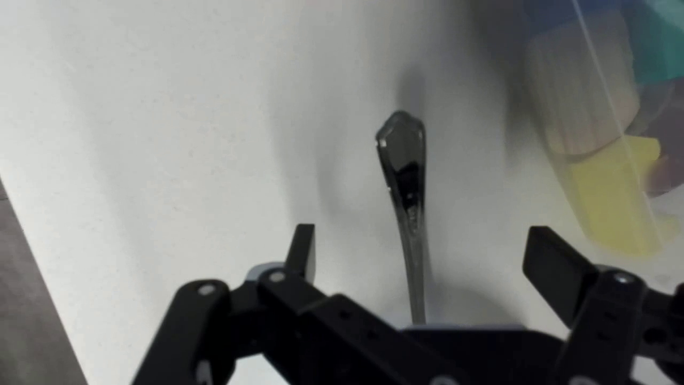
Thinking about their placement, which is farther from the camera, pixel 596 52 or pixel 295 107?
pixel 596 52

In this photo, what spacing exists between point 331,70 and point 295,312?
0.385 ft

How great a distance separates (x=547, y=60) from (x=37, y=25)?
22.0cm

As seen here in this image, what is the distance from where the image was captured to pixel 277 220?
7.32 inches

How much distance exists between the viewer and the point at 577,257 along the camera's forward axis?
129 millimetres

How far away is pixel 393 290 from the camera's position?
0.700 ft

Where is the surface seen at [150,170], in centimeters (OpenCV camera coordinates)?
(-8.2, -1.0, 16.5)

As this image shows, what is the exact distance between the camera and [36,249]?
15.9cm

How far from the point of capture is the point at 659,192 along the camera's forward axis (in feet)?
0.761

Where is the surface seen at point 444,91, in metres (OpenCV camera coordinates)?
(0.050, -0.051, 0.195)

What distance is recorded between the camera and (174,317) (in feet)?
0.316

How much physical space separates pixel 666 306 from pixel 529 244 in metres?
0.050

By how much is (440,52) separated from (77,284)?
0.193 m

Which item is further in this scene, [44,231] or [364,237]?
[364,237]

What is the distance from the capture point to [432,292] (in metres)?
0.221

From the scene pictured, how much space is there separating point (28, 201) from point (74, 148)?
0.027 metres

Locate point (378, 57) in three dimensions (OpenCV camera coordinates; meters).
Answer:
(0.016, -0.063, 0.182)

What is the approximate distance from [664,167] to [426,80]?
158 mm

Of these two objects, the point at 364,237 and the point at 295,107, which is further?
the point at 364,237

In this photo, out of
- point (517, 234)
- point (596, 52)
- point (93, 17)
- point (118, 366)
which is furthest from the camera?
point (517, 234)

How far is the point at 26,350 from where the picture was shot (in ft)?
3.231

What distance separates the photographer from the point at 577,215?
0.234m

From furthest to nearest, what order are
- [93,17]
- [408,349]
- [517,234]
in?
[517,234]
[93,17]
[408,349]
